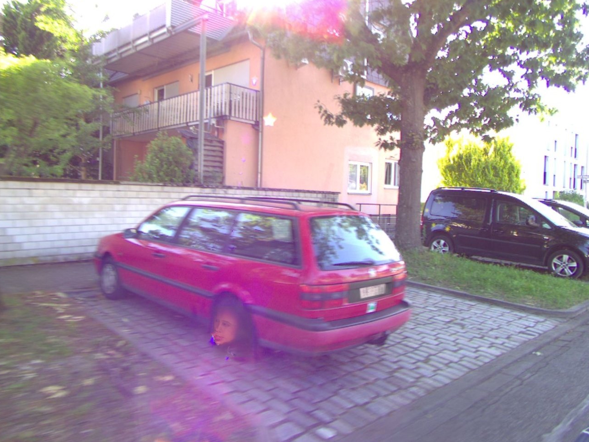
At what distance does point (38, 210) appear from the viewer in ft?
23.9

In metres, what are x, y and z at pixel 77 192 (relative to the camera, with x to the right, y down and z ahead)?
(-3.91, -0.49, 7.77)

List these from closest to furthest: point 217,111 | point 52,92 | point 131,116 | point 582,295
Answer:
point 52,92 → point 582,295 → point 217,111 → point 131,116

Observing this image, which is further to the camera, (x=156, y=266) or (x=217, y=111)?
(x=217, y=111)

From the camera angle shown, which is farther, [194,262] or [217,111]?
[217,111]

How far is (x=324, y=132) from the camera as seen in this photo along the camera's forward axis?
57.9 feet

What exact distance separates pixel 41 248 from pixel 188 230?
4159mm

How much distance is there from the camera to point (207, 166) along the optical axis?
13912mm

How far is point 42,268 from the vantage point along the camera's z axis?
6.90 meters

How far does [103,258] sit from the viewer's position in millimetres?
6197

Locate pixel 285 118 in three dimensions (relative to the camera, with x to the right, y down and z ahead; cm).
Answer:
(-34, -346, 1596)

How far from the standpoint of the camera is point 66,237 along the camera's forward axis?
7.65 metres

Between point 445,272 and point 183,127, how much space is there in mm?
11115

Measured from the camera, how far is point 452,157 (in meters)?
24.0

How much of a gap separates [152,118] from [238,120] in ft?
14.5

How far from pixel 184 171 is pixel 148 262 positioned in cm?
824

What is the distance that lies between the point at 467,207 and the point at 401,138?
3210 mm

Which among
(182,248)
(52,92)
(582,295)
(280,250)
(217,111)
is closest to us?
(280,250)

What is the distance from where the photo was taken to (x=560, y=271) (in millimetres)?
10671

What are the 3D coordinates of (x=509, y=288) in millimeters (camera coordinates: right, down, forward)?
(3522, 1078, 8153)

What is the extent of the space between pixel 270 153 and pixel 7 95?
8.98m

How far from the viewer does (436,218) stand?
493 inches

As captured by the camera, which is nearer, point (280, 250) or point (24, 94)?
point (280, 250)
